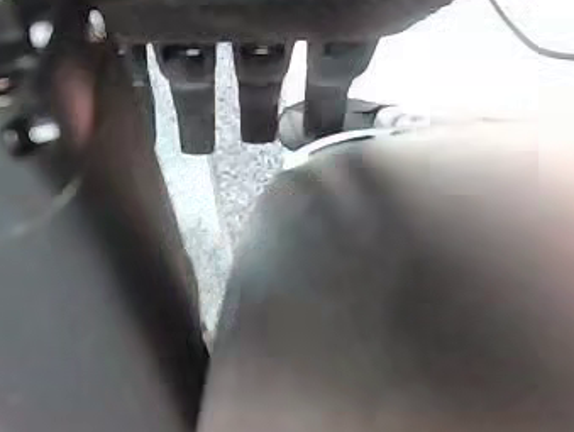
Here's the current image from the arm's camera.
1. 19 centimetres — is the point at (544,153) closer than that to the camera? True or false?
True
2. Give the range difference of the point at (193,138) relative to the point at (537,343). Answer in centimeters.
8.1
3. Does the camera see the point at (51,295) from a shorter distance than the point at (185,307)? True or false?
True
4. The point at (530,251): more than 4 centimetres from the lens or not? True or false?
True
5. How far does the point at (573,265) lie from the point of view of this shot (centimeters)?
8.0
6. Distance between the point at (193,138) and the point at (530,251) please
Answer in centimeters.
9.6
